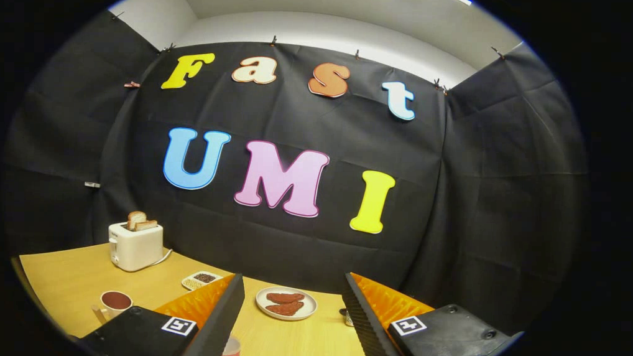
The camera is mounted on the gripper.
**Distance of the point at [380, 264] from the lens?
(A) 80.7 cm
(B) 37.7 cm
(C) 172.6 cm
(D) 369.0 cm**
A

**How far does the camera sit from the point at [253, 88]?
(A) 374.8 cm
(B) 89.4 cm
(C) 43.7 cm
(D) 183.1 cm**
B

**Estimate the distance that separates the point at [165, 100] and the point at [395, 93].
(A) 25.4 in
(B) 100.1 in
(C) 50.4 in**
C

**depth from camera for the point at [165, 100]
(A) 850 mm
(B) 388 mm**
A

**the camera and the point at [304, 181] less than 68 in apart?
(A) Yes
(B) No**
A

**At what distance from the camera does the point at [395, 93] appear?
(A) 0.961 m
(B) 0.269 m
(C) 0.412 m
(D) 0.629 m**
A

